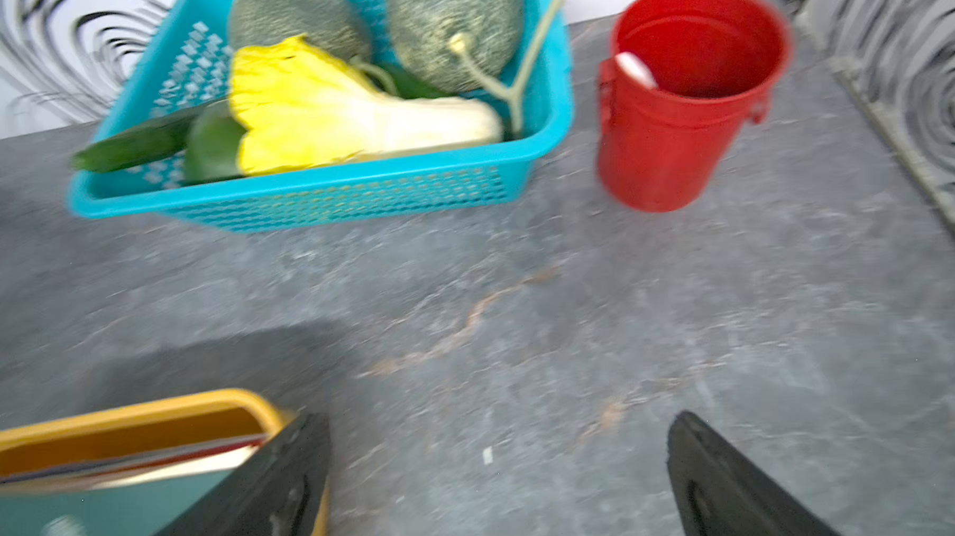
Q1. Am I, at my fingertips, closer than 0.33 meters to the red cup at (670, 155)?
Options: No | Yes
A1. Yes

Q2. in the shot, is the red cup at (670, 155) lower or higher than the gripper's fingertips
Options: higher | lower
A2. higher

